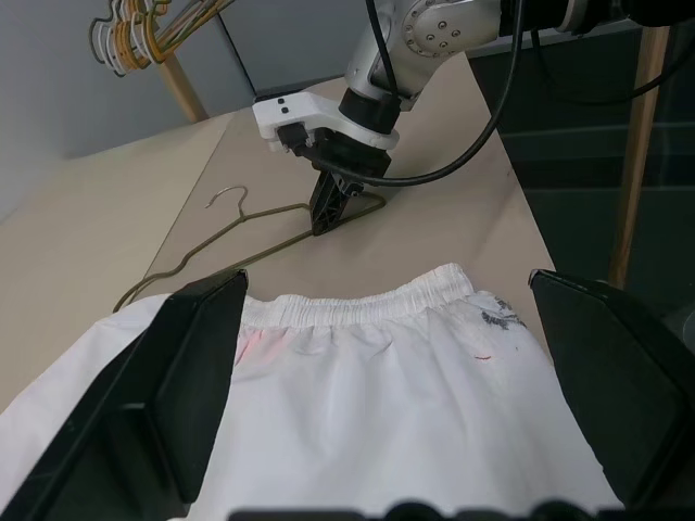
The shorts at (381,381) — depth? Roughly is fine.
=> Looks like 26 cm.
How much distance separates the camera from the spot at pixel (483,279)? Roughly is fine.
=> 30 cm.
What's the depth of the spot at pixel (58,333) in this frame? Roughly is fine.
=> Somewhere near 41 cm.
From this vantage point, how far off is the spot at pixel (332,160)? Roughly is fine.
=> I'd say 34 cm.
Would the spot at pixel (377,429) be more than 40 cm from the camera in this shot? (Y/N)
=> N
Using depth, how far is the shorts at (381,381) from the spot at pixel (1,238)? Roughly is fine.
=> It's about 68 cm.
